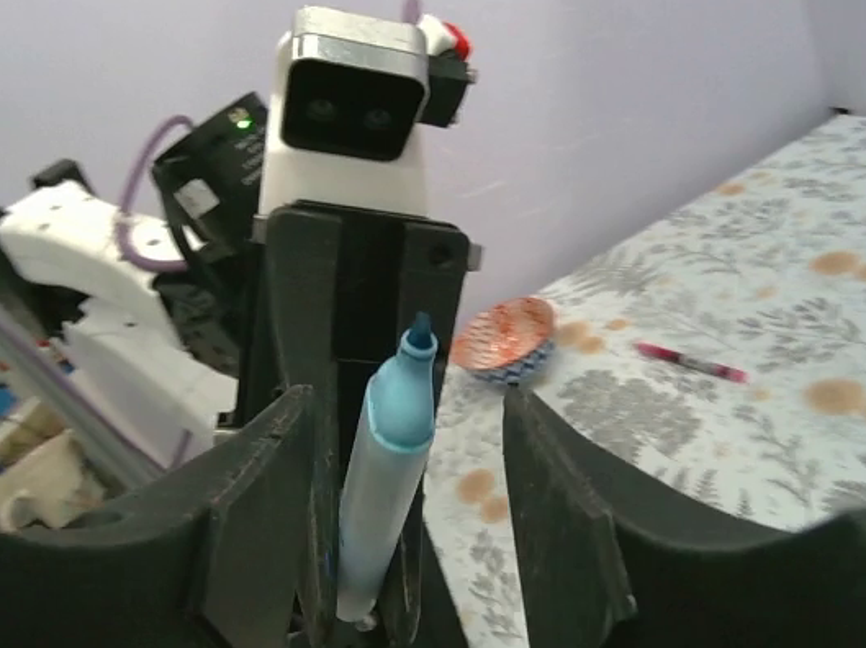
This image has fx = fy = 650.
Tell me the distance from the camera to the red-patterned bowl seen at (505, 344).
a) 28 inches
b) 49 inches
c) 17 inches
a)
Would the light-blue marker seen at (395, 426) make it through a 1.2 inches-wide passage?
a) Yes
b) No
a)
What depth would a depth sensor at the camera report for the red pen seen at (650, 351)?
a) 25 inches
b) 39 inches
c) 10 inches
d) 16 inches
a)
